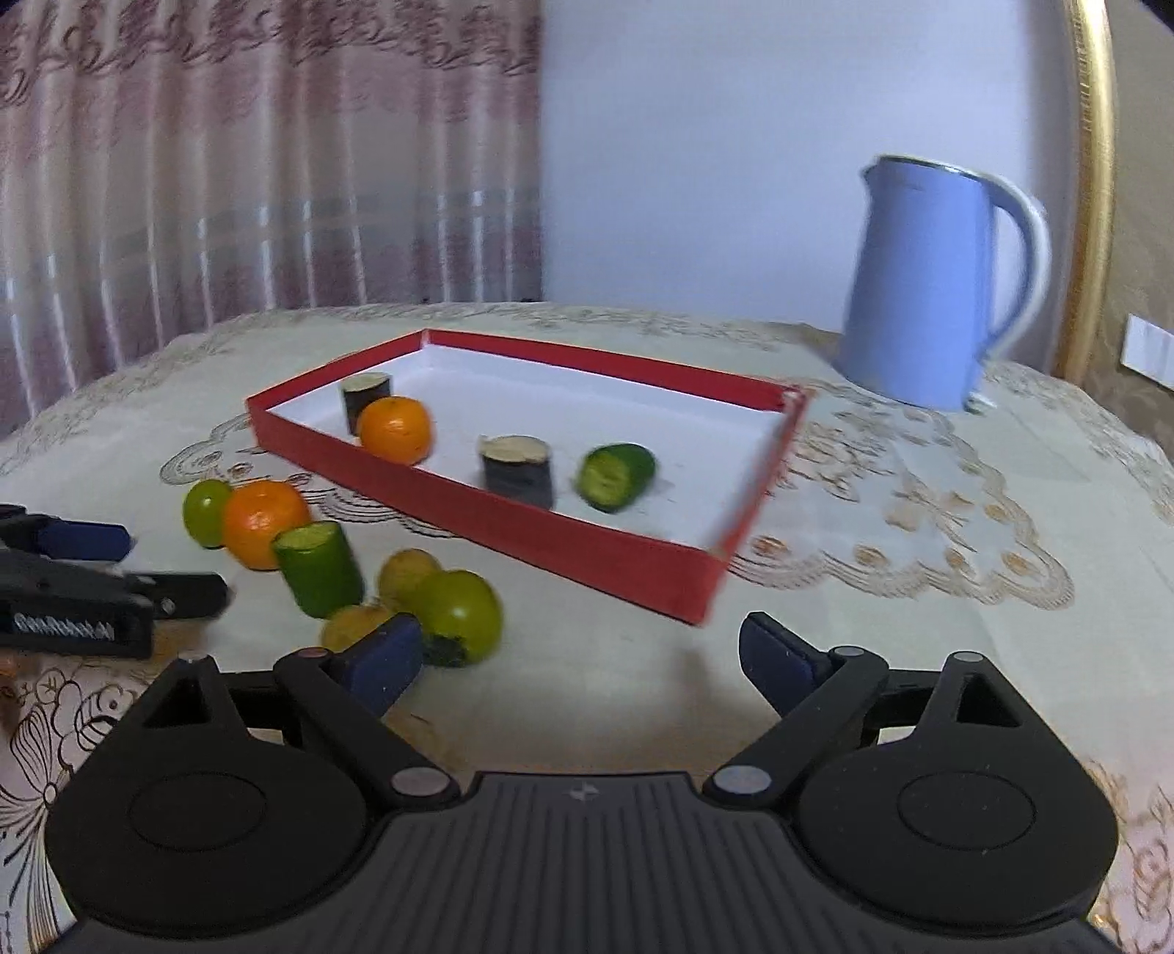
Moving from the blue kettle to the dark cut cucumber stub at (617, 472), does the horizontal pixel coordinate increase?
no
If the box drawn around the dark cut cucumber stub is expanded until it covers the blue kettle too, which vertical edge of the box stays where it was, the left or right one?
left
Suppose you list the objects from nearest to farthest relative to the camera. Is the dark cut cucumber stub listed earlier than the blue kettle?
yes
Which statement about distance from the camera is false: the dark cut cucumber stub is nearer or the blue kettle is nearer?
the blue kettle is nearer
